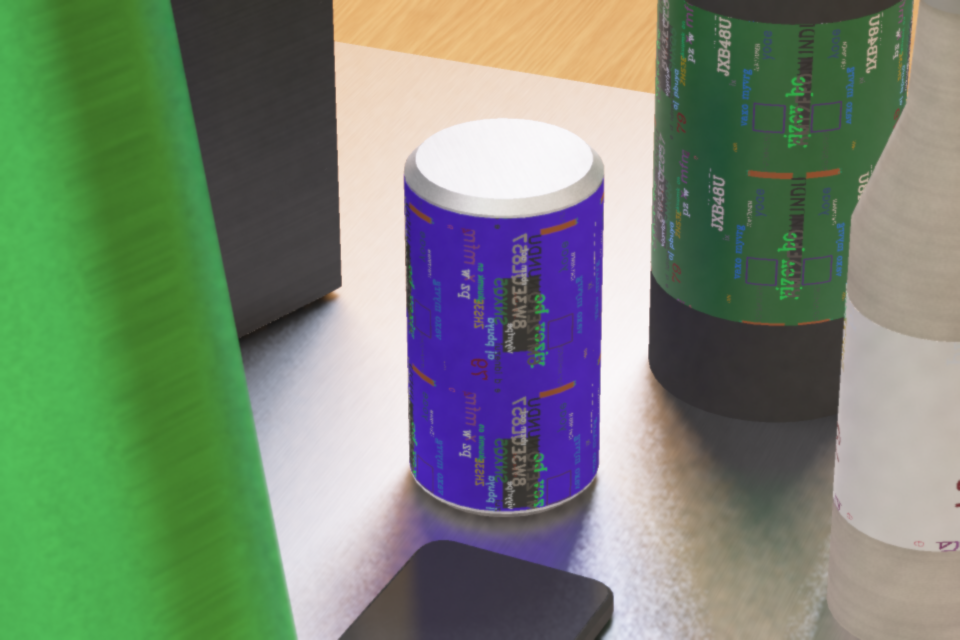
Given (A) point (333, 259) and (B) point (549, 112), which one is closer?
(A) point (333, 259)

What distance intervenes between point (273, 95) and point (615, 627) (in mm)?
248

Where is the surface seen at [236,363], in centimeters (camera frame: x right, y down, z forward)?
(-3.8, 0.7, 46.6)

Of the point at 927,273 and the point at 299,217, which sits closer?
the point at 927,273

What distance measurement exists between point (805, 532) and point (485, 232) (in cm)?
15.5

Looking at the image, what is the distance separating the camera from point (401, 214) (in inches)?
47.32

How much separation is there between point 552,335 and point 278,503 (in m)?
0.118

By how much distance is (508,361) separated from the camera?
0.976m

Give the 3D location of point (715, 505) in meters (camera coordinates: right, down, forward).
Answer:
(0.080, 0.063, 1.017)

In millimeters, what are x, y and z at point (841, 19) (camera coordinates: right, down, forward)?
(120, -100, 987)

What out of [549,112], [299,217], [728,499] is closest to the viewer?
[728,499]

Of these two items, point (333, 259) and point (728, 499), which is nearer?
point (728, 499)

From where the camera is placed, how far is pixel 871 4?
0.990 meters

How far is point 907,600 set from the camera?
932mm

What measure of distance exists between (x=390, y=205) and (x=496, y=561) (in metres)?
0.270

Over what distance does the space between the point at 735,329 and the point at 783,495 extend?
64mm

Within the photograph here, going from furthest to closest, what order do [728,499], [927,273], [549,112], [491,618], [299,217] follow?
[549,112] → [299,217] → [728,499] → [491,618] → [927,273]

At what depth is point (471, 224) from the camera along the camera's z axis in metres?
0.952

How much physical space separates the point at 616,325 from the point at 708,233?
0.098 meters

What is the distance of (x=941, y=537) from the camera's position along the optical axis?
0.919 m

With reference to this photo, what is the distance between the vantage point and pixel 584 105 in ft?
4.227

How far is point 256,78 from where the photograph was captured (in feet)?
3.509

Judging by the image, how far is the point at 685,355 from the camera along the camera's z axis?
1.066 m
